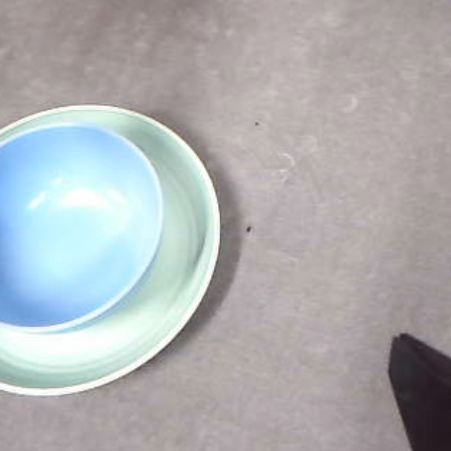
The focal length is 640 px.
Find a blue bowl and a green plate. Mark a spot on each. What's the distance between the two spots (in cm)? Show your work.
Blue bowl: pixel (53, 219), depth ≈ 44.0 cm
Green plate: pixel (86, 357), depth ≈ 39.5 cm
Gap in the image plane ≈ 8.8 cm
Depth gap = 44.0 - 39.5 = 4.5 cm
Total distance = sqrt(gap in the image plane^2 + depth gap^2) = sqrt(8.8^2 + 4.5^2) = 9.9 cm
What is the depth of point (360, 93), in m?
0.451
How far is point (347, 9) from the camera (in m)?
0.487
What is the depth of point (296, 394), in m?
0.366
